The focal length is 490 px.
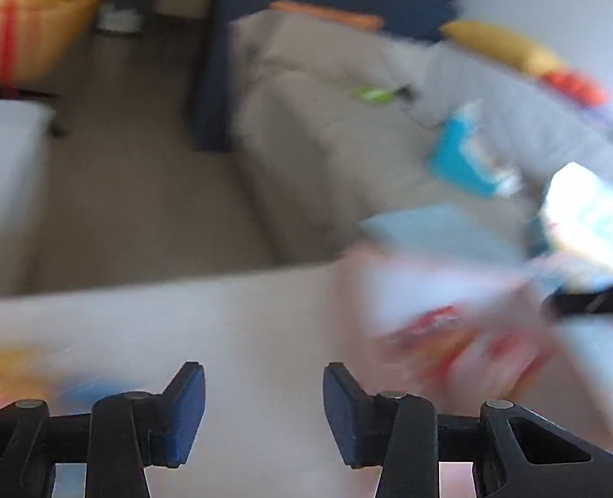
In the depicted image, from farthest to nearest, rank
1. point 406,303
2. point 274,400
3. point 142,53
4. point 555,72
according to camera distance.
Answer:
point 142,53
point 555,72
point 406,303
point 274,400

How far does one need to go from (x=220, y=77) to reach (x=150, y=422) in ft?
6.115

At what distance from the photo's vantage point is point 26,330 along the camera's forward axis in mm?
294

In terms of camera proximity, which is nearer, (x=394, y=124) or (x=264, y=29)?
(x=394, y=124)

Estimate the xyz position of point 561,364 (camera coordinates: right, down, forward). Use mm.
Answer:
(219, 97, 368)

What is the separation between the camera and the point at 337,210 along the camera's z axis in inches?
40.27

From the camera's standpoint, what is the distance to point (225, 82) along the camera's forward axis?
71.02 inches

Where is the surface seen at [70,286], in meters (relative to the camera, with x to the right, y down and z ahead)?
(-0.566, 0.090, 1.075)

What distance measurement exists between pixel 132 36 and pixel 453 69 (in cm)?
280.1

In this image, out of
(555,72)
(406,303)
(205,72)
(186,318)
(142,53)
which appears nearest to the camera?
(186,318)

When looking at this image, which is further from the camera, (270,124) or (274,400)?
(270,124)

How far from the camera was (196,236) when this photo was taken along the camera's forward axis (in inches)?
56.15

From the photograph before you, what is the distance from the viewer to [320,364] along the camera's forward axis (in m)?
0.363

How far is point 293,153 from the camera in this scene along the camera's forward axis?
4.245ft

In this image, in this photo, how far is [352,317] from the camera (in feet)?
1.133

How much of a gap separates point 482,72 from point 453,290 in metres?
1.314

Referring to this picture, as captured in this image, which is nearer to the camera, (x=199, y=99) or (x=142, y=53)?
(x=199, y=99)

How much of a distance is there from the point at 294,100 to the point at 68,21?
0.878 m

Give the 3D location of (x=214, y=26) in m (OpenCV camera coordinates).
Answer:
(-0.341, -0.866, 1.732)

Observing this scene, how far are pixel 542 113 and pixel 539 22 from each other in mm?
550

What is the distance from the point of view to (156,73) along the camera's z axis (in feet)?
8.943

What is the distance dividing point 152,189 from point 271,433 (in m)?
1.413

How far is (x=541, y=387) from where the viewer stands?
1.245 feet
